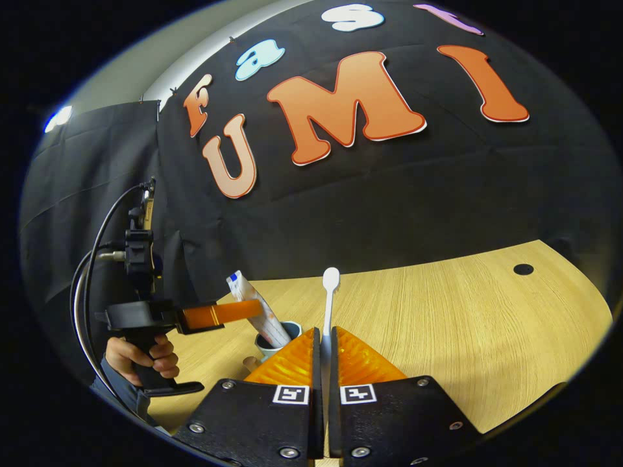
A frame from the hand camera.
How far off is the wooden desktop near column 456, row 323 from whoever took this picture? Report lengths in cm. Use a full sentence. The camera sees the wooden desktop near column 456, row 323 at a depth of 23.6 centimetres.
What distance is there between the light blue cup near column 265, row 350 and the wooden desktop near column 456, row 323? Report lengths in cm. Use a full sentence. As the crow flies, the light blue cup near column 265, row 350 to the wooden desktop near column 456, row 323 is 29.0 centimetres.
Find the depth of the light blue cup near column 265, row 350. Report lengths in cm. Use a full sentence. Along the camera's viewing axis, the light blue cup near column 265, row 350 is 23.9 centimetres out.
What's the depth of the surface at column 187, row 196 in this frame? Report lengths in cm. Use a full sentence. Measured from the camera, the surface at column 187, row 196 is 85.5 centimetres away.
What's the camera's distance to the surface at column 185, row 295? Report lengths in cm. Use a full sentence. The range from the camera to the surface at column 185, row 295 is 92.4 centimetres.
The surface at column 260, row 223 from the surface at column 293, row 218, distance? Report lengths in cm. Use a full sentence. The straight-line distance between the surface at column 260, row 223 and the surface at column 293, row 218 is 14.4 centimetres.
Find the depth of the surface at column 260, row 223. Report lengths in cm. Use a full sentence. Along the camera's viewing axis, the surface at column 260, row 223 is 72.1 centimetres out.
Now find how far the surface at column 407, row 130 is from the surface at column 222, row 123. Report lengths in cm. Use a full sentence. The 3D distance between the surface at column 222, row 123 and the surface at column 407, row 130 comes to 64.9 centimetres.
